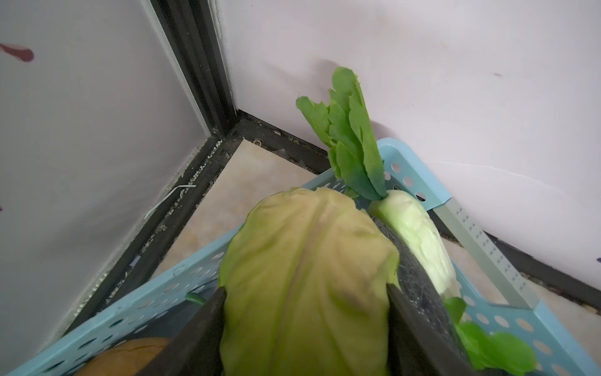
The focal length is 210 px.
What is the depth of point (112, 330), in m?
0.123
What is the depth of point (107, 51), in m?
0.148
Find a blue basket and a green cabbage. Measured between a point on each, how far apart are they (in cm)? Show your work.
Blue basket: at (524, 317), depth ≈ 14.6 cm
Green cabbage: at (310, 265), depth ≈ 7.8 cm
Gap in the image plane ≈ 16.3 cm
Depth gap = 14.6 − 7.8 = 6.8 cm
Total distance = √(gap in the image plane² + depth gap²) = √(16.3² + 6.8²) = 17.7 cm
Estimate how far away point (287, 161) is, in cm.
24.9
